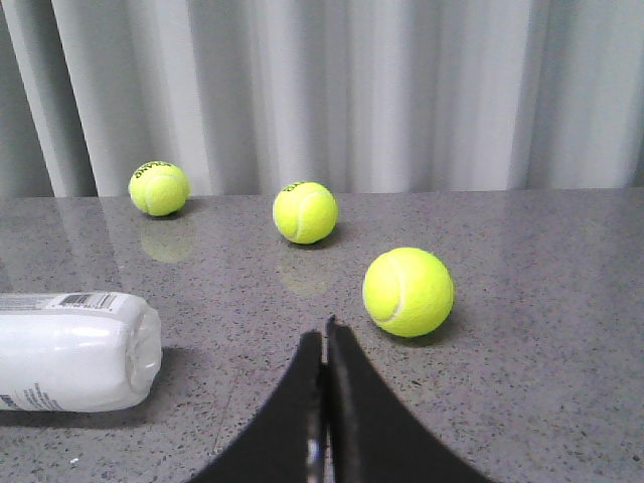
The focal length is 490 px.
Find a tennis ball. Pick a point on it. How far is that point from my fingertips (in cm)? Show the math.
Where the fingertips would meet: at (331, 365), depth ≈ 11.7 cm
Tennis ball: at (408, 287), depth ≈ 35.1 cm
Forward = object depth − fingertip depth = 35.1 − 11.7 = 23.4 cm
Right of the fingertips ≈ 6.0 cm
Down from the fingertips ≈ 0.9 cm
Straight-line distance = √(forward² + right² + down²) = √(23.4² + 6.0² + 0.9²) = 24.2 cm
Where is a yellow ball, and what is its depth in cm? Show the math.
Position in the image: (159, 186)
Edges: (129, 188), (189, 188)
Size in pixels = 189 − 129 = 60 px
Real size ≈ 7.0 cm
Distance = focal length × real size ÷ size in pixels = 490 × 7.0 ÷ 60 = 57.2 cm
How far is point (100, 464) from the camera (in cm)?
28.4
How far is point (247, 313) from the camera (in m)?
0.419
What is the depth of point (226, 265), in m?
0.502
